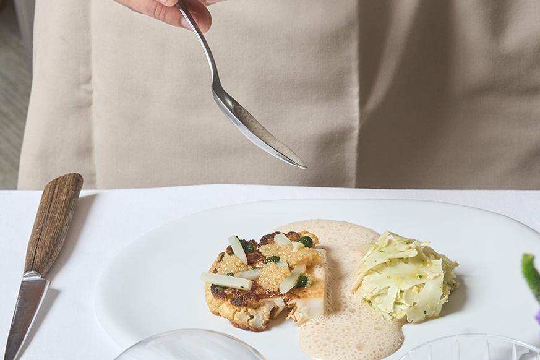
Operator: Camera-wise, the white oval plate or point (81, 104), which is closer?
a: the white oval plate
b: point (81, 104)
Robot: a
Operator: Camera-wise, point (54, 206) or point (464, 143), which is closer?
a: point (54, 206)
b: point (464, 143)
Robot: a
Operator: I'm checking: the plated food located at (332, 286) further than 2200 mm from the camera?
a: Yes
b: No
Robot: b
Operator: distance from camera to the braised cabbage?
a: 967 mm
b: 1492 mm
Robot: a
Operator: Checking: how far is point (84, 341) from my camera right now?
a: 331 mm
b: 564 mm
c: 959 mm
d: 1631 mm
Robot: c
